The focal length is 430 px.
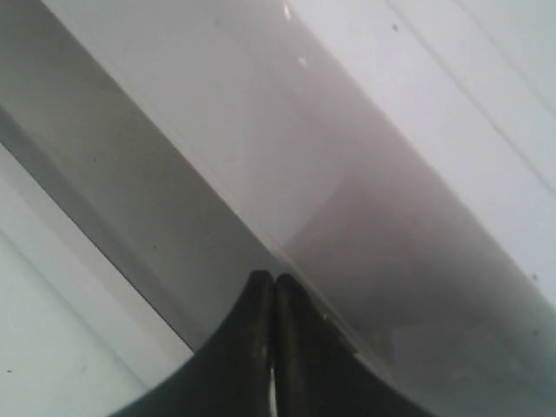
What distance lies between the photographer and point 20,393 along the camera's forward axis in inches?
9.40

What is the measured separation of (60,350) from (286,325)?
0.217 m

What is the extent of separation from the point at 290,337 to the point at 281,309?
1.1cm

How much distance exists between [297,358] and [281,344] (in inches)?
0.56

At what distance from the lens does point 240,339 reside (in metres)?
0.082

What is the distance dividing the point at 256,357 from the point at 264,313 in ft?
0.056

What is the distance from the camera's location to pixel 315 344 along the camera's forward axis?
0.082 m

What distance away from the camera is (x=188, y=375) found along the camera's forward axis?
7.1 centimetres

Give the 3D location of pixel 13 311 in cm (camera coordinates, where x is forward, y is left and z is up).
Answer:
(25.5, 15.4, -6.0)

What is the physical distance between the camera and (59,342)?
0.848 feet

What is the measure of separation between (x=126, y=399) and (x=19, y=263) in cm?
10.4

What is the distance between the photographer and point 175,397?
6.3 centimetres

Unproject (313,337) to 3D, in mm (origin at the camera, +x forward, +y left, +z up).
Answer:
(85, -7, -25)

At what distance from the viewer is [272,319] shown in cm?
10.0

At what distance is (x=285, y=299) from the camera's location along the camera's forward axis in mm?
100

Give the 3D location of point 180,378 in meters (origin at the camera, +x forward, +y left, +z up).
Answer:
(0.070, 0.015, -0.027)

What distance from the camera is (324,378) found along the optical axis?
0.071 metres
